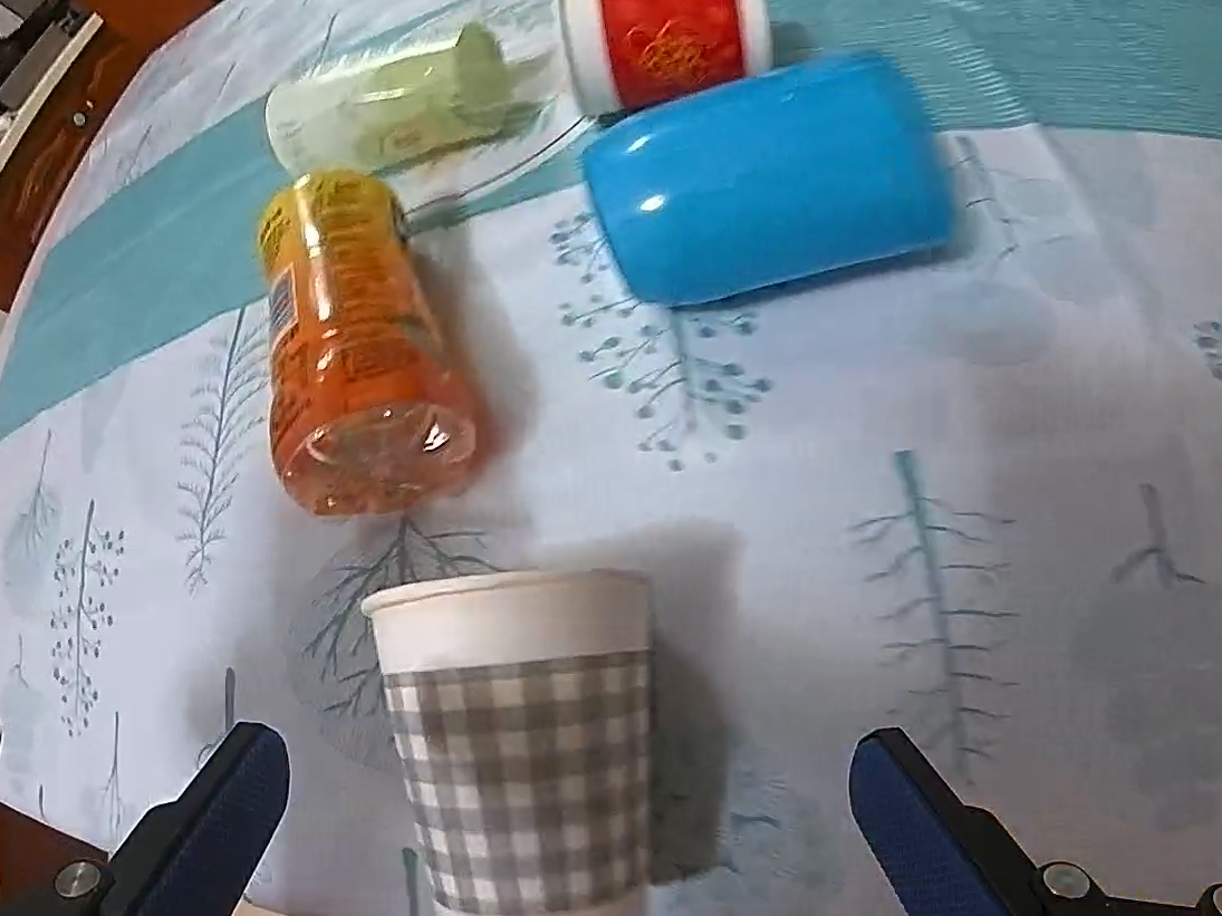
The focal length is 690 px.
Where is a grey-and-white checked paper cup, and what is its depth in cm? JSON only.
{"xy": [516, 683], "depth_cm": 14.2}
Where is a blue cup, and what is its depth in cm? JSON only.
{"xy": [807, 169], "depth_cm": 16.1}
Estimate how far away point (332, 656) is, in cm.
23.9
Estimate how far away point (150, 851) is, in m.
0.072
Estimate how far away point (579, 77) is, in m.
0.221
